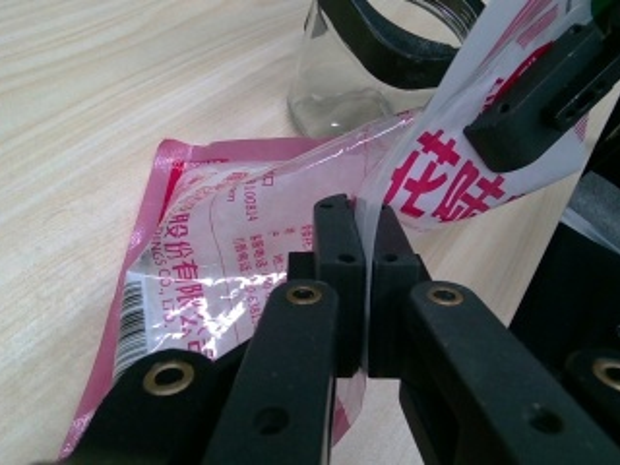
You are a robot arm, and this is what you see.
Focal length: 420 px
Prompt: How much larger is the depth of pixel (601, 299) than that of pixel (438, 235)?
Response: Roughly 9.4 cm

Prompt: Next, the distance between pixel (588, 212) and pixel (101, 212).
Response: Roughly 137.5 cm

Prompt: What's the range from the camera to pixel (80, 328)?
Response: Roughly 15.4 cm

Prompt: Report the depth value at pixel (588, 212).
Response: Roughly 121.0 cm

Prompt: In this image, is pixel (101, 212) over 30 cm away from the camera?
Response: No

Prompt: I'm trying to tell which is farther from the camera, pixel (123, 18) or pixel (82, 341).
Response: Pixel (123, 18)

